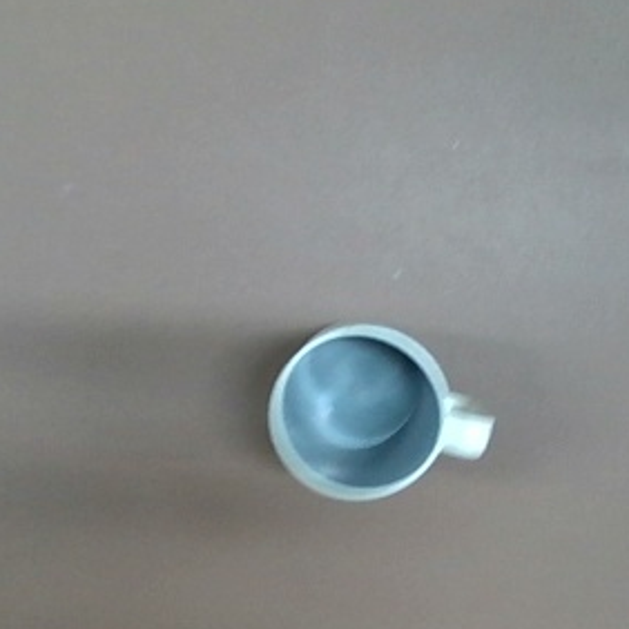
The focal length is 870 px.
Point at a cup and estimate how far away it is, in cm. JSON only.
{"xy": [366, 411], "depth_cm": 49.6}
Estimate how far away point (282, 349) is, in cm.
49.4
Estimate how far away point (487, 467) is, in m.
0.50
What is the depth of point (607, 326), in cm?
48.8
